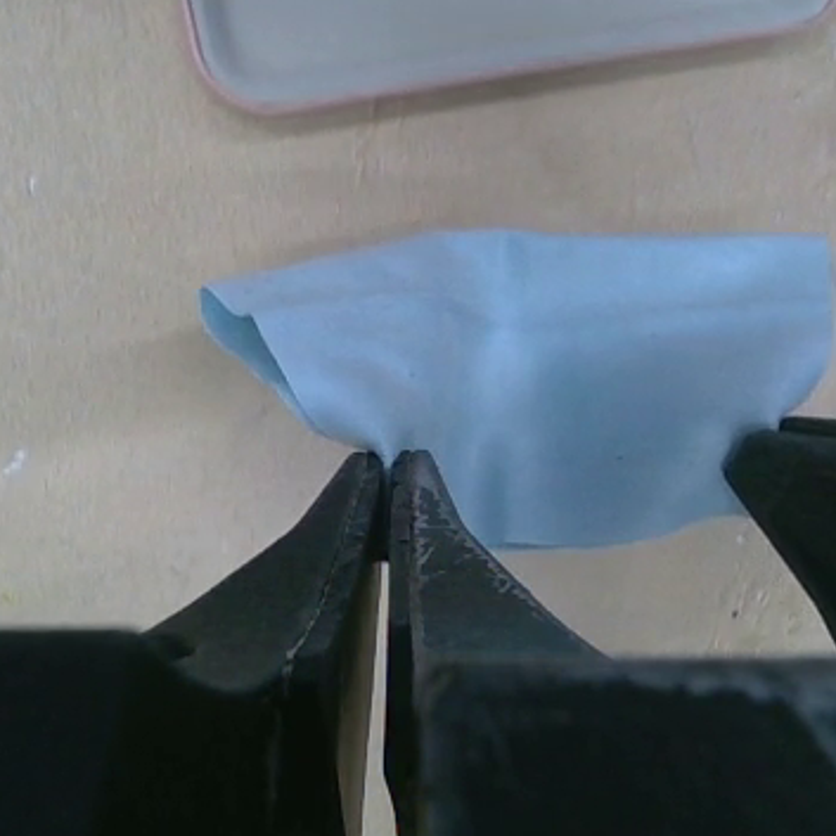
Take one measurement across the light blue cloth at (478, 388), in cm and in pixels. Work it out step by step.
Actual size ≈ 9.9 cm
Edges: (275, 388), (811, 388)
Size in the image = 811 - 275 = 536 px
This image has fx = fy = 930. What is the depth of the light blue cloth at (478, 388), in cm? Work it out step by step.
Distance = focal length * actual size / size in the image = 930 * 9.9 / 536 = 17.2 cm
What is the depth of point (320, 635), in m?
0.076
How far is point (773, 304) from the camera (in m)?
0.177
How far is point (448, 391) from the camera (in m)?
0.158
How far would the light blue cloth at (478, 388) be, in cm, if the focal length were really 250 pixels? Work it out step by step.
Distance = focal length * actual size / size in the image = 250 * 9.9 / 536 = 4.6 cm
